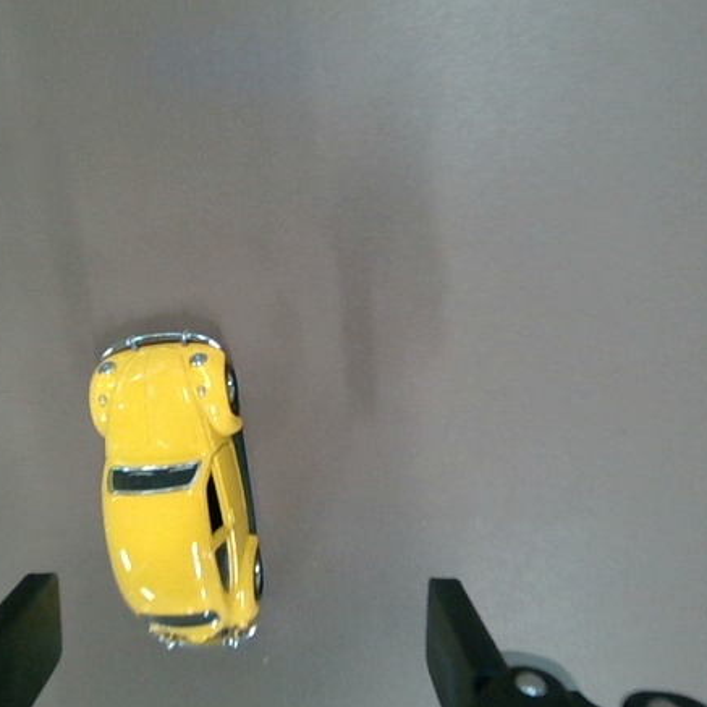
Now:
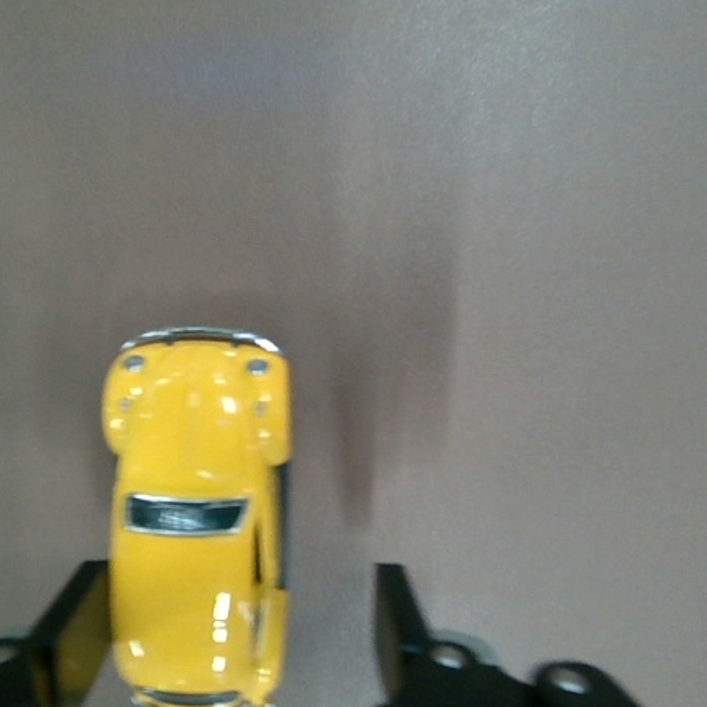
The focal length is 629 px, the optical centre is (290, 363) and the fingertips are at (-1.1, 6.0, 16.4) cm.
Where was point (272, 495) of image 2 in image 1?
[226, 457]
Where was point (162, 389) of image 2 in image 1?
[128, 385]
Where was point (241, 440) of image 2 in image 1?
[190, 418]
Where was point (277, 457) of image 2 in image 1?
[223, 427]
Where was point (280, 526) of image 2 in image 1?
[241, 484]
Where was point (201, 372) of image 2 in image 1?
[155, 369]
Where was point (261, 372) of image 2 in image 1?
[200, 363]
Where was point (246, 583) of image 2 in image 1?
[205, 527]
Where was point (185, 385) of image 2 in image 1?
[144, 381]
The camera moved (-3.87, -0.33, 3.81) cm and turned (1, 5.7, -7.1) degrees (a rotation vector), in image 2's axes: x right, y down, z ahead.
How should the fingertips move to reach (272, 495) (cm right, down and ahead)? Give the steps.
Same point in image 1: (226, 457)
Lens distortion: small
Without the rotation = (226, 457) rotated by (-1, -5.7, 7.1) degrees = (150, 457)
Parallax in x = 150 - 272 = -122 px
Pixels from centre = 150 - 290 = -140 px
Depth = (focal length · move right - pixels from centre · move ahead) / parallax = (629 · (-3.87) - (-140) · 3.81) / (-122) = (-2434.23 - (-533.4)) / (-122) = -1900.83 / (-122) = 15.6 cm
Right of the camera = (x - centre x) · depth / focal length = (272 - 290) · 15.6 / 629 = -0.4 cm
Down from the camera = (y - centre y) · depth / focal length = (495 - 363) · 15.6 / 629 = 3.3 cm
Offset = (right, down, depth) - fingertips = (-0.4, 3.3, 15.6) - (-1.1, 6.0, 16.4) = (0.7, -2.7, -0.8) cm
Would the fingertips close on that exact spot? no
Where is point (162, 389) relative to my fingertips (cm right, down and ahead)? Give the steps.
Same point in image 1: (128, 385)
Lens distortion: small
Without the rotation = (128, 385) rotated by (-1, -5.7, 7.1) degrees = (57, 372)
Parallax in x = 57 - 162 = -105 px
Pixels from centre = 57 - 290 = -233 px
Depth = (focal length · move right - pixels from centre · move ahead) / parallax = (629 · (-3.87) - (-233) · 3.81) / (-105) = (-2434.23 - (-887.73)) / (-105) = -1546.5 / (-105) = 14.7 cm
Right of the camera = (x - centre x) · depth / focal length = (162 - 290) · 14.7 / 629 = -3.0 cm
Down from the camera = (y - centre y) · depth / focal length = (389 - 363) · 14.7 / 629 = 0.6 cm
Offset = (right, down, depth) - fingertips = (-3.0, 0.6, 14.7) - (-1.1, 6.0, 16.4) = (-1.9, -5.4, -1.7) cm
Would the fingertips close on that exact spot? no
